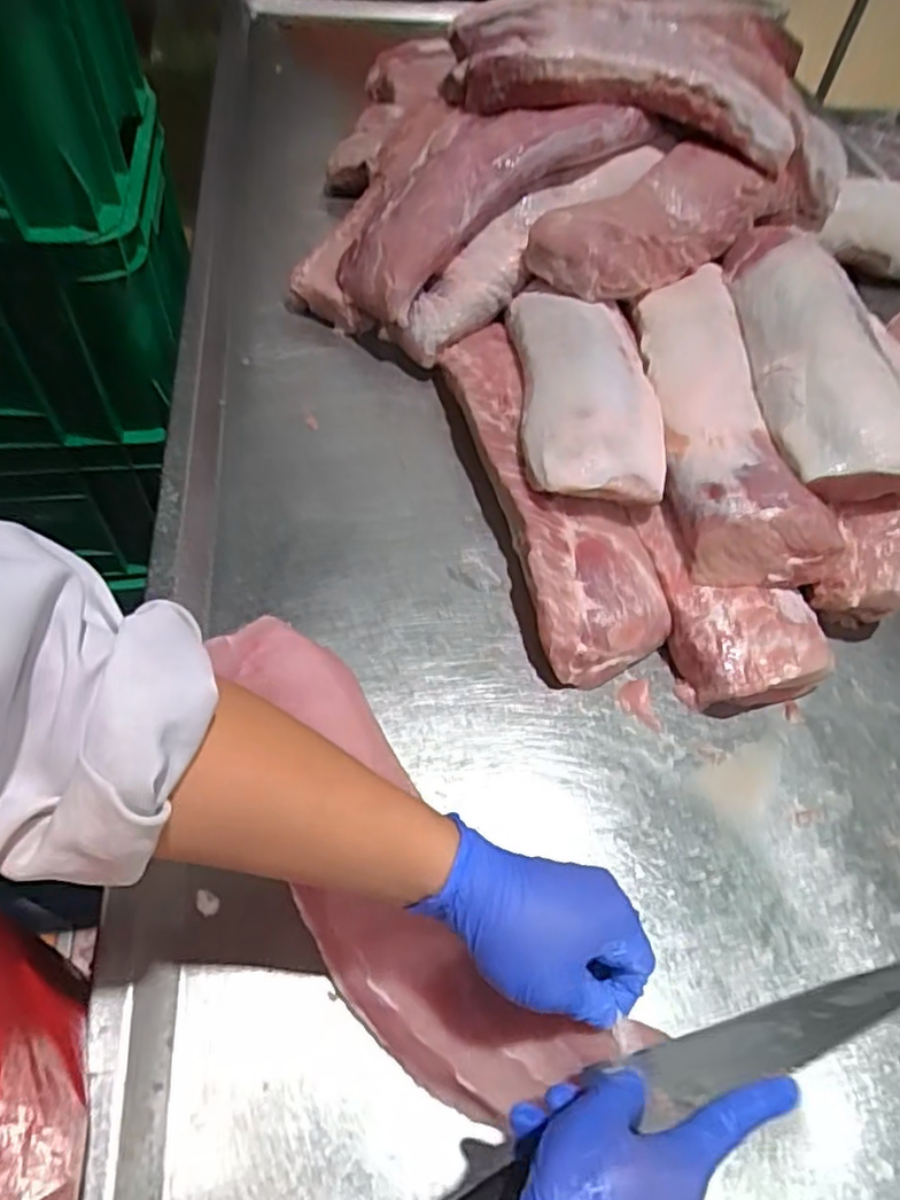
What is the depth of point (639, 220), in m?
0.827
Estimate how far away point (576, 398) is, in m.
0.717
